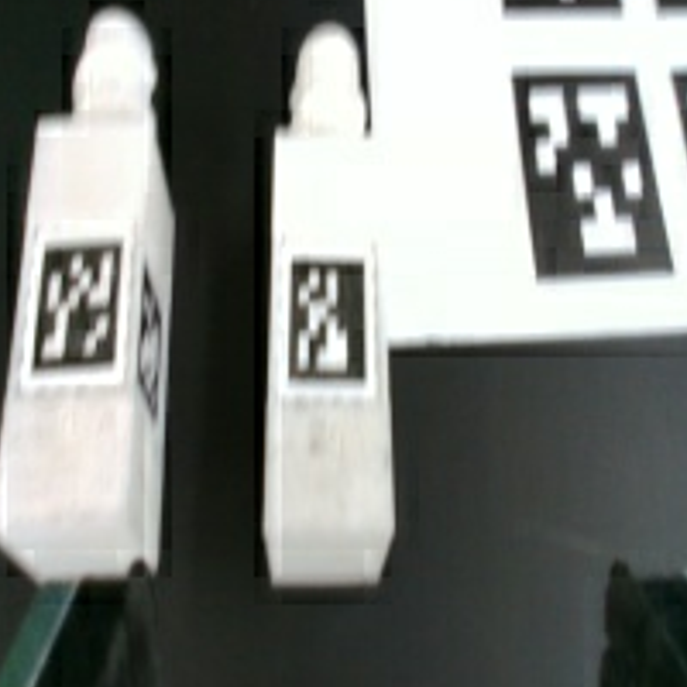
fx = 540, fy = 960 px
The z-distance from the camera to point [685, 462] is 168 millimetres.
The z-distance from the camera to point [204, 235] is 178 millimetres.
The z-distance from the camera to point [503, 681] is 150 millimetres.
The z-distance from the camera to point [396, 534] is 158 millimetres.
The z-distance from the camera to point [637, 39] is 207 millimetres.
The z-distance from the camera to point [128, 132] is 151 millimetres.
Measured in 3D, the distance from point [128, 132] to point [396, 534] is 99 millimetres.
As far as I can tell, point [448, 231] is 183 millimetres from the camera.
